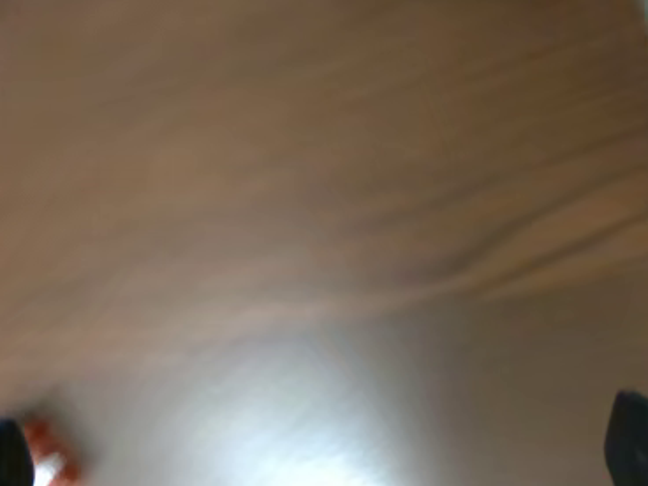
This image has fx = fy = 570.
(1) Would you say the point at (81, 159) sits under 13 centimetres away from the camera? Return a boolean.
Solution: False
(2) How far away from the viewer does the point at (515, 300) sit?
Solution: 29.9 centimetres.
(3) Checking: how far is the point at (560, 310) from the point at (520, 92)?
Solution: 11.3 centimetres.
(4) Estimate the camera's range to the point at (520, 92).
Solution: 28.5 centimetres.
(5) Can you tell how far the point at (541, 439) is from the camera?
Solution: 30.8 centimetres.
